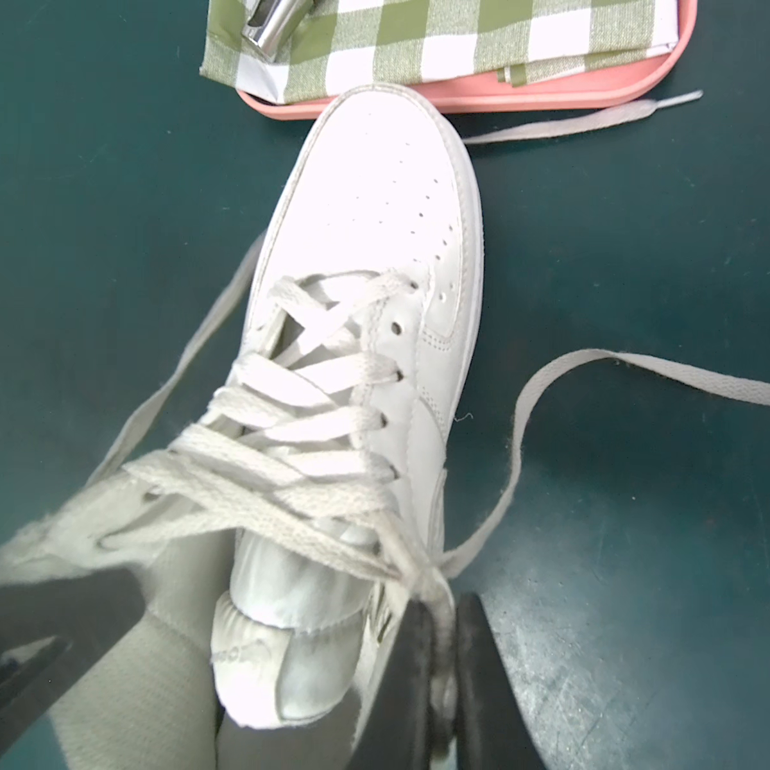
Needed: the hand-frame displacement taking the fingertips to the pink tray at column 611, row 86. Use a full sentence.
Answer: From the current fingertip position, the pink tray is reached by moving 73 millimeters to the right, 109 millimeters up and 149 millimeters forward.
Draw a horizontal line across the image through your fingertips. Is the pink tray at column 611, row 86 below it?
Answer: No.
